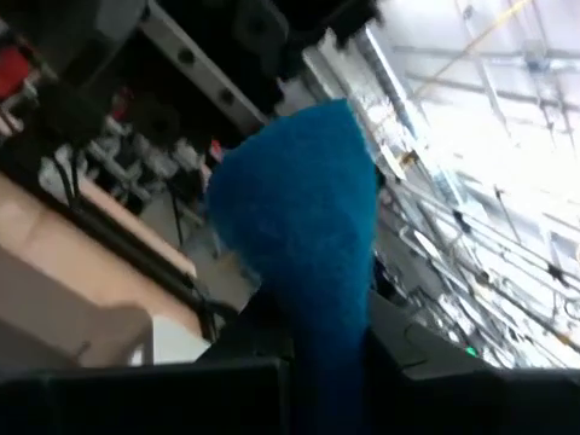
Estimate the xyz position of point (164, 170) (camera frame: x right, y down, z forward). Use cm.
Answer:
(-68.6, -25.5, 212.2)

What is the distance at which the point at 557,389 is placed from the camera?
36mm

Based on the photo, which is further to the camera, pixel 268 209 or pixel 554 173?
pixel 554 173

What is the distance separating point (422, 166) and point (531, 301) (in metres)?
2.099

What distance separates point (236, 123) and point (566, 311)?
5.403 metres

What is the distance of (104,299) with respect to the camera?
482 mm

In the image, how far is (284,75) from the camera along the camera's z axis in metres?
0.160

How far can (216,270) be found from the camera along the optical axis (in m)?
3.737

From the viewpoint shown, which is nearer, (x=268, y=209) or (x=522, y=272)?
(x=268, y=209)

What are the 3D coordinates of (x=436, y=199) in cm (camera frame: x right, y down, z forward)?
(185.2, -22.2, 496.0)

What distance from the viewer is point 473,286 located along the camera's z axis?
16.425 feet

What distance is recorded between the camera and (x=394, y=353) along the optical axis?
62 millimetres

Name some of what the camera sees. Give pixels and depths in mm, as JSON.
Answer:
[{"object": "sponge", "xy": [308, 218], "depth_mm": 77}]

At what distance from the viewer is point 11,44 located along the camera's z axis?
207.2cm

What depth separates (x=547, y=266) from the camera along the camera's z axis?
4.269 meters

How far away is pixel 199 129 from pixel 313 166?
100 millimetres

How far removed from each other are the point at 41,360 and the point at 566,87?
3909 millimetres
